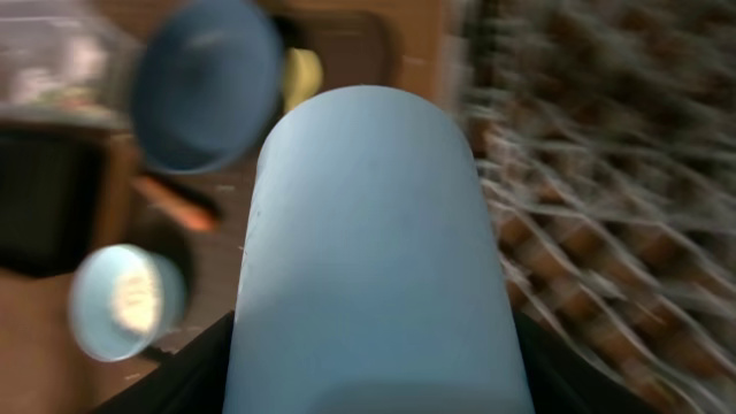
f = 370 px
(1) How long would a straight line from the large dark blue bowl at (x=208, y=78) to the light blue bowl at (x=110, y=344) be? Measure in cm.
Solution: 32.2 cm
(2) depth from camera for the light blue bowl at (x=110, y=344)
Measure in cm.
Solution: 40.7 cm
(3) Could a parallel gripper set to 5.3 cm close around the light blue bowl at (x=110, y=344)?
Solution: no
